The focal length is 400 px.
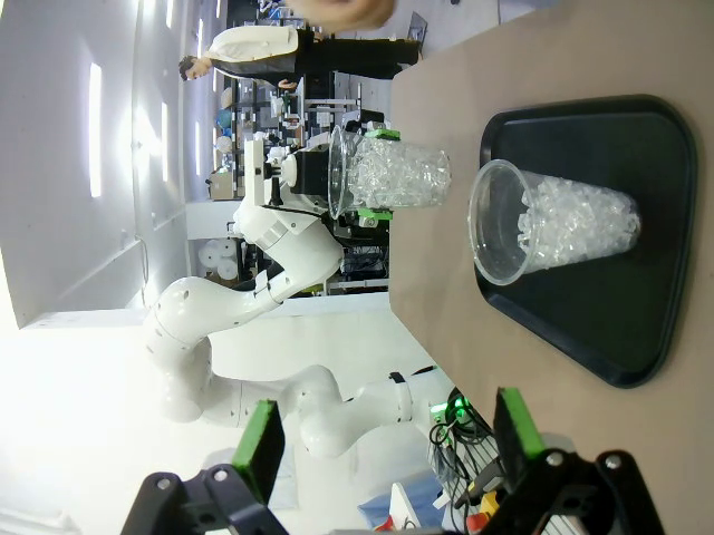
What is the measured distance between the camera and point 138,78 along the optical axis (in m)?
3.520

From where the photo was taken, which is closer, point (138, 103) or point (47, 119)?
point (47, 119)

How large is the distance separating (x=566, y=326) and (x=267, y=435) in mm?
390

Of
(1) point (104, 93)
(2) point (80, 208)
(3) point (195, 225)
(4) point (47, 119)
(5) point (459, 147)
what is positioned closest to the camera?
(5) point (459, 147)

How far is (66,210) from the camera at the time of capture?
2356mm

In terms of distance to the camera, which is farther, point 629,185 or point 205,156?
point 205,156

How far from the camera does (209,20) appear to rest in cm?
584.6

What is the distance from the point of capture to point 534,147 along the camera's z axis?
0.430 meters

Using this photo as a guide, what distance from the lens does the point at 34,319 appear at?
6.161 ft

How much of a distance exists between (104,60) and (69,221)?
154.0 centimetres

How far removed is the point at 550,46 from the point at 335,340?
1.735 metres

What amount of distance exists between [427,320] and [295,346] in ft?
4.058

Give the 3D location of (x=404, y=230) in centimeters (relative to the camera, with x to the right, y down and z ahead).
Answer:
(10.7, -11.1, 89.6)

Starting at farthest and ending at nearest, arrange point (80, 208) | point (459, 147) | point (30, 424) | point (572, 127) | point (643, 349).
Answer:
point (80, 208), point (30, 424), point (459, 147), point (572, 127), point (643, 349)

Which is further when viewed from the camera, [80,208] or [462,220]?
[80,208]

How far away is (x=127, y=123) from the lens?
3371mm

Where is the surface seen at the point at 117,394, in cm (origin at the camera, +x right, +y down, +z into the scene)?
(-124.2, 59.6, 177.0)

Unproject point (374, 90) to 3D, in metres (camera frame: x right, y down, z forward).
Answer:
(0.180, -1.968, 3.870)

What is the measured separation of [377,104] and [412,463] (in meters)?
3.284

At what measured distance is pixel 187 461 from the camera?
77.28 inches

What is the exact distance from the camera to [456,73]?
0.589 m

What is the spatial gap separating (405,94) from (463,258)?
1.375ft

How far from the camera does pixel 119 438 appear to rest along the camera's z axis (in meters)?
1.822
